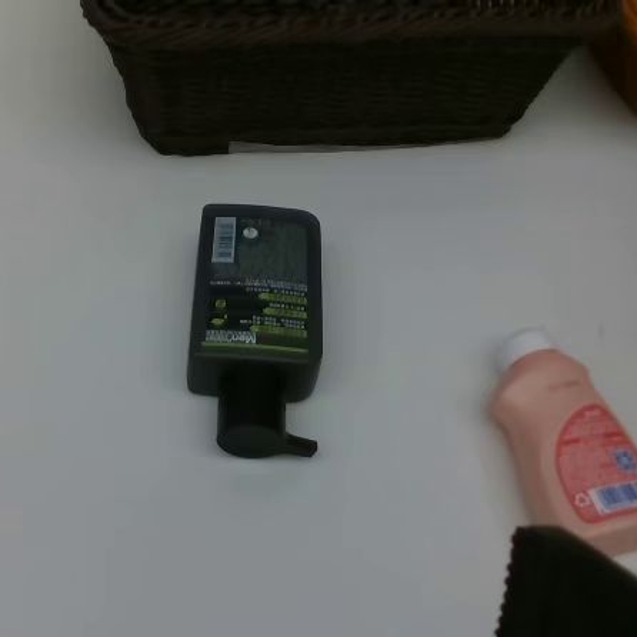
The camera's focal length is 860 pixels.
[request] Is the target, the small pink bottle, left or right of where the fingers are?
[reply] right
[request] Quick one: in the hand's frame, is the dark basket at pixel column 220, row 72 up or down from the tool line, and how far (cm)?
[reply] up 2.9 cm
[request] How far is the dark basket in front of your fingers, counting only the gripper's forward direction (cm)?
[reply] 38.8 cm
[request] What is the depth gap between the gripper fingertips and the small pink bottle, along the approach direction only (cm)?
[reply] 21.9 cm
